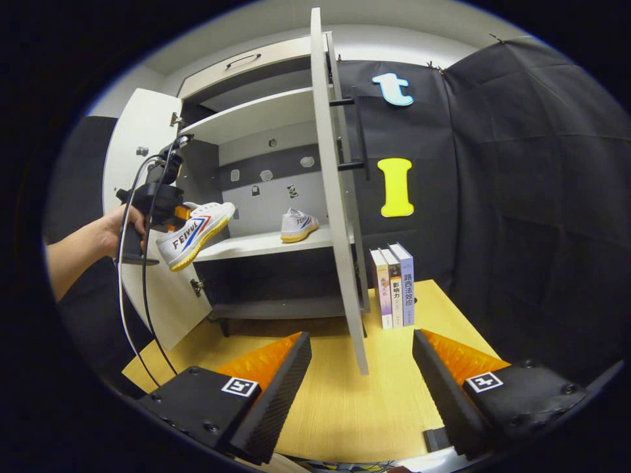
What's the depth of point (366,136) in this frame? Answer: 86.1 centimeters.
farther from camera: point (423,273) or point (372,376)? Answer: Point (423,273).
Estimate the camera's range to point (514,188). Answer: 53.7 centimeters.
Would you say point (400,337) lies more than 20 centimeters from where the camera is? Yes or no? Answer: Yes.
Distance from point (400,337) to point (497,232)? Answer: 69.6 centimeters.
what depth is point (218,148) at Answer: 78.1 centimeters.
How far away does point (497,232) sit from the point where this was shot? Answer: 67.5 centimeters.
